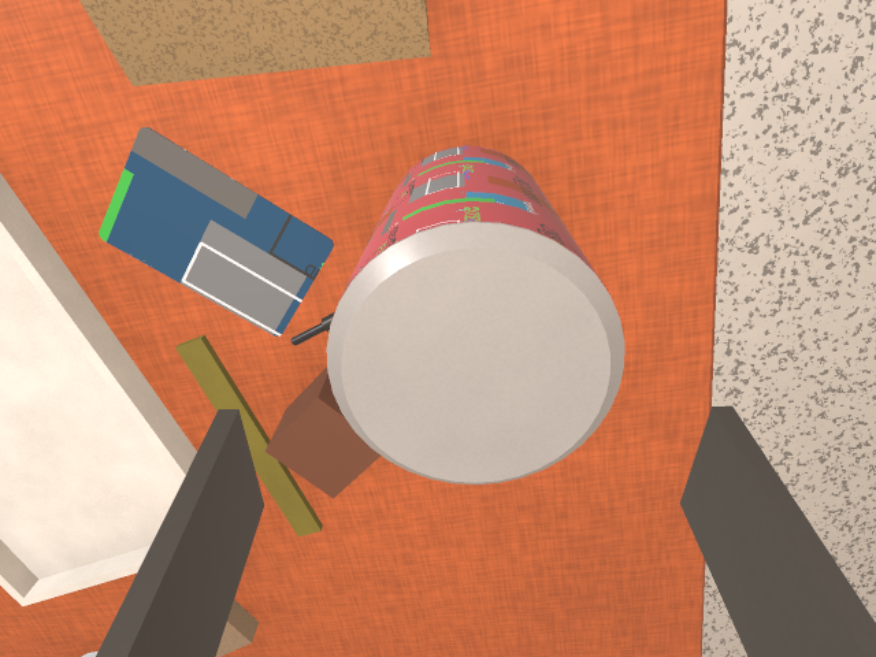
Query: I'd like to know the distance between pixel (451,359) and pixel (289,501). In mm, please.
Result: 208
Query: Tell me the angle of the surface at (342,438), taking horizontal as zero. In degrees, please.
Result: 0
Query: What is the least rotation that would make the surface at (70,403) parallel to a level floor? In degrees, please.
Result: 0
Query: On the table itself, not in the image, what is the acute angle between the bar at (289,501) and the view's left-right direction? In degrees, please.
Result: 69
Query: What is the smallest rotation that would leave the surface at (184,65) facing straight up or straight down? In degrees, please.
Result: 33
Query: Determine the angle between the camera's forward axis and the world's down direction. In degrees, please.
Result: 25
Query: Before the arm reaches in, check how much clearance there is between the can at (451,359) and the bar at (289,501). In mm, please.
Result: 96
